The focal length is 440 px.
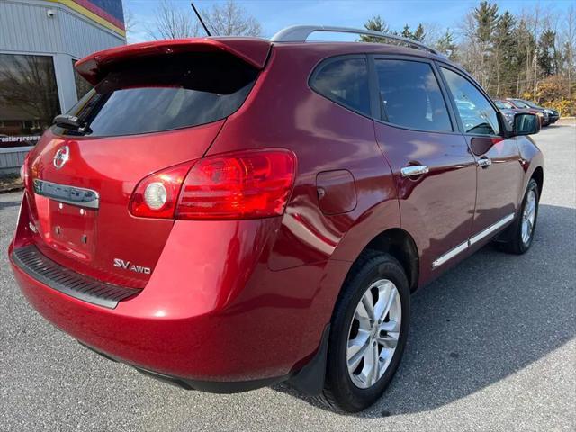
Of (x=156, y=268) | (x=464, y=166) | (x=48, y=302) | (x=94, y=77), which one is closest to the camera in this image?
(x=156, y=268)

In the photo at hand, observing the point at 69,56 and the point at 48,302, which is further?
the point at 69,56

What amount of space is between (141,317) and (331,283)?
76 cm

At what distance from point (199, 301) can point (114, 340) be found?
0.44m

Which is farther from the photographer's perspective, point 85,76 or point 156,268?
point 85,76

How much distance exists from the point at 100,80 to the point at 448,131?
216cm

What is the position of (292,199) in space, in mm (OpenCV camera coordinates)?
(19, -63, 1670)

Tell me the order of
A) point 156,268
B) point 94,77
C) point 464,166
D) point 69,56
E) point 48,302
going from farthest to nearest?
point 69,56 → point 464,166 → point 94,77 → point 48,302 → point 156,268

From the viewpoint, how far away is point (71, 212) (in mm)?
1963

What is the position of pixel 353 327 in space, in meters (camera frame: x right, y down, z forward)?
(0.32, 0.55, 2.18)

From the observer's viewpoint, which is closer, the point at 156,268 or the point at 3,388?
the point at 156,268

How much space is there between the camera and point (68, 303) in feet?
6.01

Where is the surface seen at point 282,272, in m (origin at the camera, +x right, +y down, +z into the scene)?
(-0.02, 0.21, 1.65)

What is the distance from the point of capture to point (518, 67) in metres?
48.0

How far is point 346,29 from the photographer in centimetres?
256

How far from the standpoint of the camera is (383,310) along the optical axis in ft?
7.55

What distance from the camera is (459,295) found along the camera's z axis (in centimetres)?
358

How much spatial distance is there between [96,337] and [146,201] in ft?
1.97

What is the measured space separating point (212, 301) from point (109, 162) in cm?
73

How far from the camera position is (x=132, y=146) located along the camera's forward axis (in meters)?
1.76

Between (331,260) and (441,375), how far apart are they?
4.03 feet

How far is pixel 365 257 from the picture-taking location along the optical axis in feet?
7.04

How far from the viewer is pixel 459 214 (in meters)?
2.97
